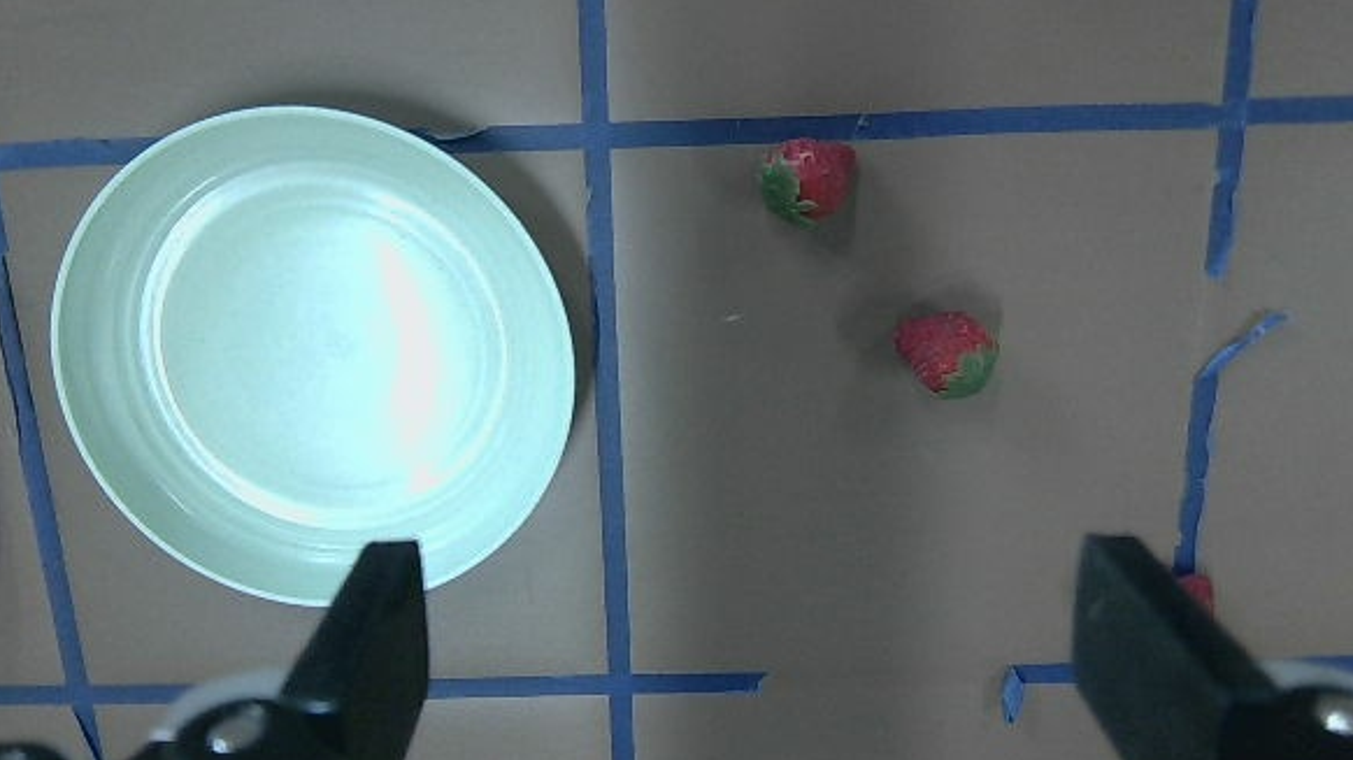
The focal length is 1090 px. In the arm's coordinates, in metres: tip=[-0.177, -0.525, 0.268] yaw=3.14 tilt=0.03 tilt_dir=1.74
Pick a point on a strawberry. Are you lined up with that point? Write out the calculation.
Strawberry: at (807, 173)
Going straight down, the gripper lands at: (711, 244)
Offset right in the image ~ 0.033 m
Offset up in the image ~ 0.030 m
Image right, in the arm's axes = (cos(yaw), sin(yaw)) = (cos(3.14), sin(3.14)) = (-1.000, 0.002)
Image up, in the arm's axes = (-sin(yaw), cos(yaw)) = (-0.002, -1.000)
Move = offset right * image right + offset up * image up = 0.033 * (-1.000, 0.002) + 0.030 * (-0.002, -1.000) = (-0.033, -0.030) m
Target = tip + move = (-0.177, -0.525) + (-0.033, -0.030) = (-0.210, -0.555) m
Length of the move = sqrt((-0.033)**2 + (-0.030)**2) = 0.045 m
Lined up (within 0.02 m)? 0.045 >= 0.02, so no
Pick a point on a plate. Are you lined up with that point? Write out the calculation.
Plate: at (312, 352)
Going straight down, the gripper lands at: (711, 244)
Offset right in the image ~ -0.157 m
Offset up in the image ~ -0.040 m
Image right, in the arm's axes = (cos(yaw), sin(yaw)) = (cos(3.14), sin(3.14)) = (-1.000, 0.002)
Image up, in the arm's axes = (-sin(yaw), cos(yaw)) = (-0.002, -1.000)
Move = offset right * image right + offset up * image up = -0.157 * (-1.000, 0.002) + (-0.040) * (-0.002, -1.000) = (0.157, 0.040) m
Target = tip + move = (-0.177, -0.525) + (0.157, 0.040) = (-0.020, -0.485) m
Length of the move = sqrt(0.157**2 + 0.040**2) = 0.162 m
Lined up (within 0.02 m)? 0.162 >= 0.02, so no
